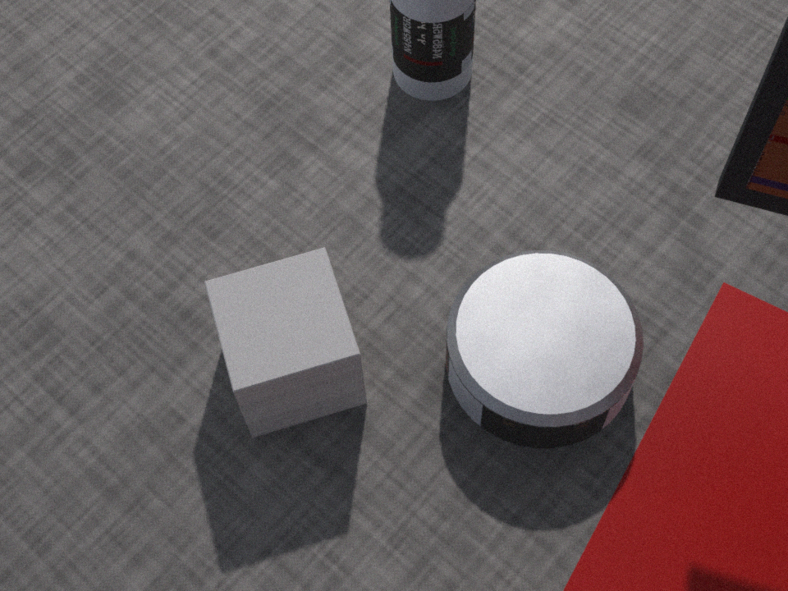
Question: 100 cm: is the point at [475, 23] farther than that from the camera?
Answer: No

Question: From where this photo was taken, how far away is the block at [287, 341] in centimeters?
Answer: I'd say 44.4 cm.

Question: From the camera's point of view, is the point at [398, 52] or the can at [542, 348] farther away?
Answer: I'd go with the point at [398, 52].

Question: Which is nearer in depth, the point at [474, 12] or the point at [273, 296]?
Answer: It's the point at [273, 296].

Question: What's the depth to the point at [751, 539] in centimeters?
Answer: Estimated at 45.3 cm.

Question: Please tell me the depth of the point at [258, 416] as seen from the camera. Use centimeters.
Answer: Looks like 46.3 cm.

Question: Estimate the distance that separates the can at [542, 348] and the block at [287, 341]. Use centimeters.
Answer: That's roughly 10.9 cm.

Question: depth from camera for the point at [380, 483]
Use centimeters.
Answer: The depth is 47.0 cm.

